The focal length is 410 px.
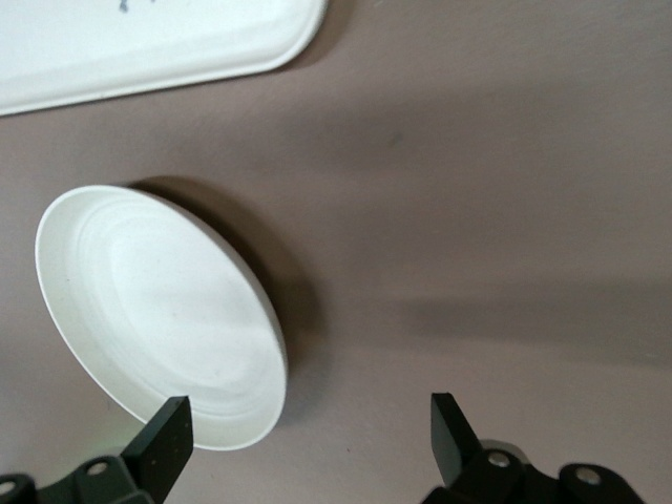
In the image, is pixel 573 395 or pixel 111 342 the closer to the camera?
pixel 573 395

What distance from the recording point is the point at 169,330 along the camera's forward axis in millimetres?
294

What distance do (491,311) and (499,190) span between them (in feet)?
0.194

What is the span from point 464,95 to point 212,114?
0.410ft

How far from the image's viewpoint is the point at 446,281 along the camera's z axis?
0.197m

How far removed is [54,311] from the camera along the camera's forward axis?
11.77 inches

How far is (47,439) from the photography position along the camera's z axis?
47.7 cm

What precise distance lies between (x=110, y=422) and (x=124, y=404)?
0.358 ft

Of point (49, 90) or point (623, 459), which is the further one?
point (49, 90)

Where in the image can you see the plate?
(156, 310)

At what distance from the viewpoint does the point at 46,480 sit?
0.537 metres

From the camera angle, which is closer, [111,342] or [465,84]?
[465,84]

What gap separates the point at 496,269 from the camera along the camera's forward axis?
18.5 cm

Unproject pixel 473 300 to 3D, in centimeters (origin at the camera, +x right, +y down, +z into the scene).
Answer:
(6.5, 2.3, 19.5)

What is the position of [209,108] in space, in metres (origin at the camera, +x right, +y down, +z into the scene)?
(-0.066, -0.075, 0.208)

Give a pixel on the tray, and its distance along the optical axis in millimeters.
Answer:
(137, 43), 203 millimeters

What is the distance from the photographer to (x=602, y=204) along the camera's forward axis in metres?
0.158

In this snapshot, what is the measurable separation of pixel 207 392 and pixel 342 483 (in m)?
0.120

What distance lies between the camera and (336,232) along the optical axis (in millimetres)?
209
